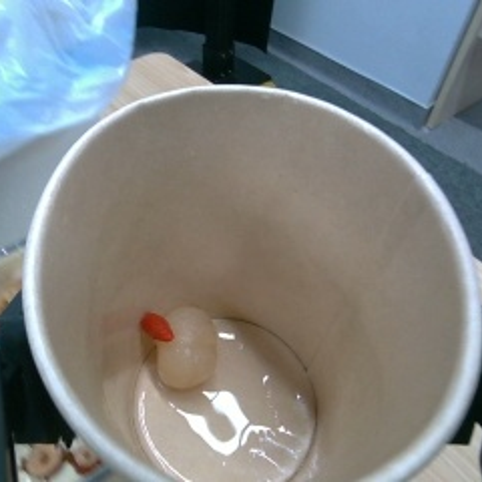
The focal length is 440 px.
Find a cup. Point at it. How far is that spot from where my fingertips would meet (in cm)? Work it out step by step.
Where the fingertips would meet: pixel (224, 274), depth ≈ 11.2 cm
Cup: pixel (235, 205), depth ≈ 12.6 cm
Forward = object depth − fingertip depth = 12.6 − 11.2 = 1.4 cm
Right of the fingertips ≈ 0.5 cm
Down from the fingertips ≈ -1.9 cm
Total distance = √(forward² + right² + down²) = √(1.4² + 0.5² + (-1.9)²) = 2.4 cm
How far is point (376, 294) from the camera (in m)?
0.097
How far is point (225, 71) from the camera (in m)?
1.652
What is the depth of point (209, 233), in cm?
13.7
